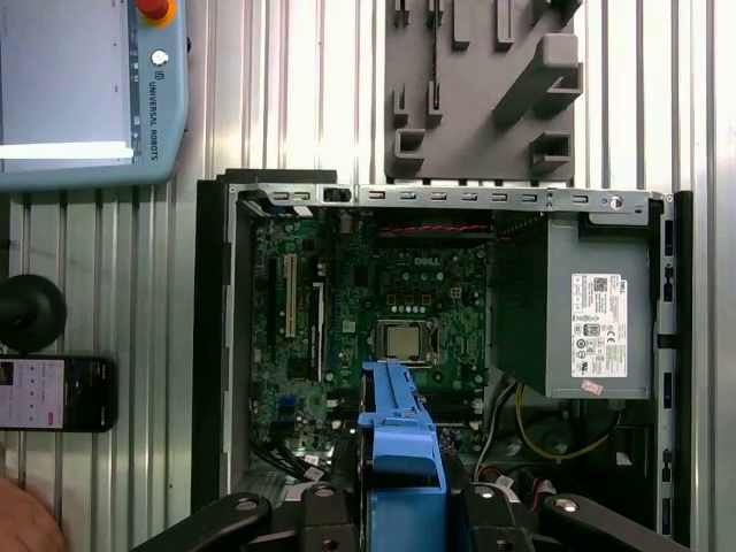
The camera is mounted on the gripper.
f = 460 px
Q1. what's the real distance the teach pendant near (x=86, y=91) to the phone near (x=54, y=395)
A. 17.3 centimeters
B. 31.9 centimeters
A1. B.

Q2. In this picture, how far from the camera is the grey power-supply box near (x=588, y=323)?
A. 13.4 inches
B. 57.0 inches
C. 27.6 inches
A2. A.

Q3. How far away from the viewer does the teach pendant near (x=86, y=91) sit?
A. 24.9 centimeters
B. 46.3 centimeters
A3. B.

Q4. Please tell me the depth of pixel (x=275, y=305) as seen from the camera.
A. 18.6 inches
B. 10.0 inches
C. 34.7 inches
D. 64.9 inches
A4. A.

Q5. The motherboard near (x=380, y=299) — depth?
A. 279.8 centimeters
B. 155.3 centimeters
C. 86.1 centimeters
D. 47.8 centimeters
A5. D.

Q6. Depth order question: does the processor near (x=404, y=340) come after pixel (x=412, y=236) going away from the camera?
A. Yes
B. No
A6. A.

